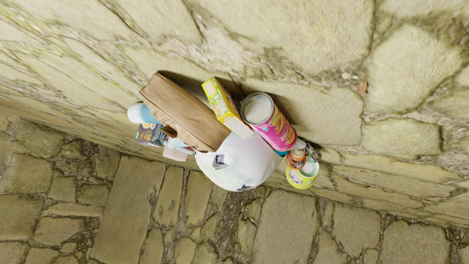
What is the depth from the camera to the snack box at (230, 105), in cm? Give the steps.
Opposite edges: (210, 78), (243, 138)
Physical size across the view ≈ 14.0 cm
Size in pixels = √((243 − 210)² + (138 − 78)²) = 68 px
Focal length ≈ 340 px
Distance = focal length × physical size / size in pixels = 340 × 14.0 / 68 = 70.0 cm
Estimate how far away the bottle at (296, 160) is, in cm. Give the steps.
Opposite edges: (285, 159), (306, 159)
Physical size across the view ≈ 6.5 cm
Size in pixels = 306 − 285 = 21 px
Distance = focal length × physical size / size in pixels = 340 × 6.5 / 21 = 105.2 cm
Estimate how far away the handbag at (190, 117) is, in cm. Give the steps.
Opposite edges: (143, 86), (220, 145)
Physical size across the view ≈ 20.8 cm
Size in pixels = √((220 − 143)² + (145 − 86)²) = 97 px
Distance = focal length × physical size / size in pixels = 340 × 20.8 / 97 = 72.9 cm
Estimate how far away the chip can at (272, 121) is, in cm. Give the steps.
Opposite edges: (245, 97), (294, 144)
Physical size across the view ≈ 15.0 cm
Size in pixels = √((294 − 245)² + (144 − 97)²) = 68 px
Distance = focal length × physical size / size in pixels = 340 × 15.0 / 68 = 75.0 cm
